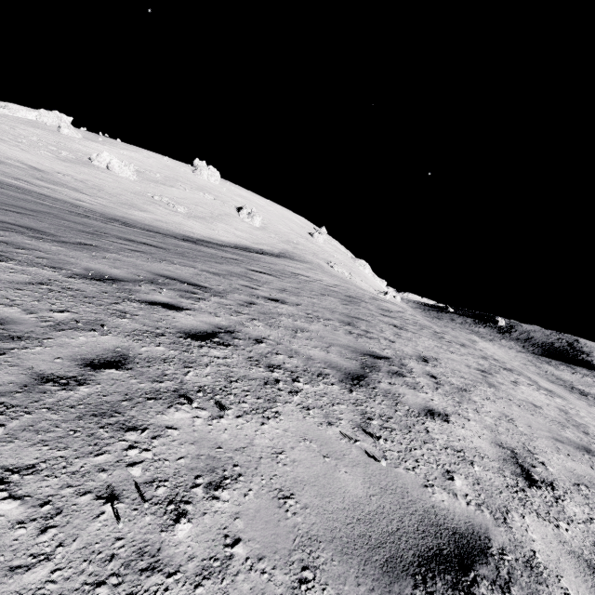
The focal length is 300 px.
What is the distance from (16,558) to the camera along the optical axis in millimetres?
1109

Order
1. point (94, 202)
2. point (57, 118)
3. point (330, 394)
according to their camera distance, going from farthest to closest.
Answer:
1. point (57, 118)
2. point (94, 202)
3. point (330, 394)

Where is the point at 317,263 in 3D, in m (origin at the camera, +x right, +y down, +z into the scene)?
(3.44, -5.84, 51.19)

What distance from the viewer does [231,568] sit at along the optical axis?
133cm

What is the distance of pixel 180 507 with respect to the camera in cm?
152

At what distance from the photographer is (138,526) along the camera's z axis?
1.36m

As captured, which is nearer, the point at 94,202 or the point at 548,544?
the point at 548,544

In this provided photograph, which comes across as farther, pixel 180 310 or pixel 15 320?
pixel 180 310

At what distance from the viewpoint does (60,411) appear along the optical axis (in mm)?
1837

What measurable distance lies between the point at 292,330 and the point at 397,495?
358cm

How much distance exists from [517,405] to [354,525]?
6.92 meters

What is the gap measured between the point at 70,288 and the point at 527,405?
9.61 metres

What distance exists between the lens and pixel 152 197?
45969 mm

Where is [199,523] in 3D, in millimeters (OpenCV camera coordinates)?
(-486, 1122, 1475)

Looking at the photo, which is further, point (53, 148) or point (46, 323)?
point (53, 148)

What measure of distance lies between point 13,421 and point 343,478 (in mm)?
2076

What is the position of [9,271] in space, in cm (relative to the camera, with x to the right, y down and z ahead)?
(-351, -32, 363)

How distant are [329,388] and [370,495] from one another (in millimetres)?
1550

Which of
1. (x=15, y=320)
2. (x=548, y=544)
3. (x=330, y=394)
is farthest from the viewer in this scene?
(x=330, y=394)

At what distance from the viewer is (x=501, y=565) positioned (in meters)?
1.90

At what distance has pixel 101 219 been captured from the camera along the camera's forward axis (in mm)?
16375

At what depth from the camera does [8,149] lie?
36.4 meters

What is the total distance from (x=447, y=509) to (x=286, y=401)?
5.03 feet
